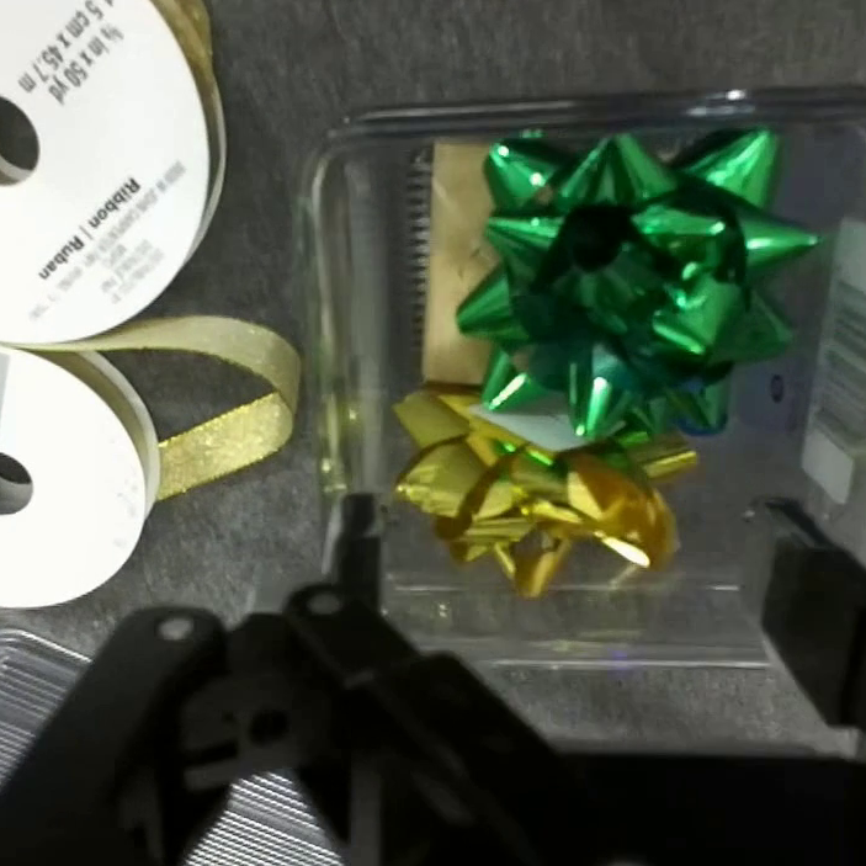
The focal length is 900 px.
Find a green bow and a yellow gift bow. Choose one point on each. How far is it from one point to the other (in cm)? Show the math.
Green bow: pixel (621, 312), depth ≈ 17.4 cm
Yellow gift bow: pixel (522, 478), depth ≈ 18.9 cm
Difference in the image plane ≈ 3.7 cm
Depth difference = 18.9 − 17.4 = 1.5 cm
Total distance = √(difference in the image plane² + depth difference²) = √(3.7² + 1.5²) = 4.0 cm
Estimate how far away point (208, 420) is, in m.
0.263
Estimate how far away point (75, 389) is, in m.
0.242
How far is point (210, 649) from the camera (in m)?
0.109
